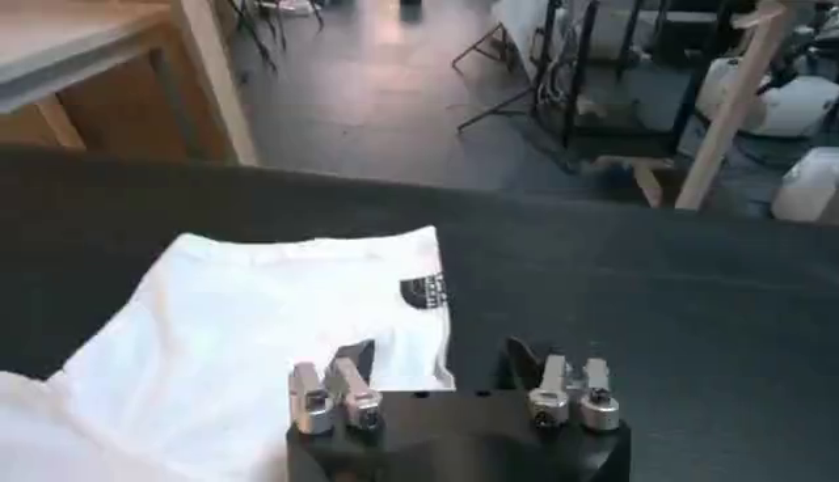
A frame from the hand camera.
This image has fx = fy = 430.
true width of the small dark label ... 2.6 centimetres
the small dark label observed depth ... 25.7 centimetres
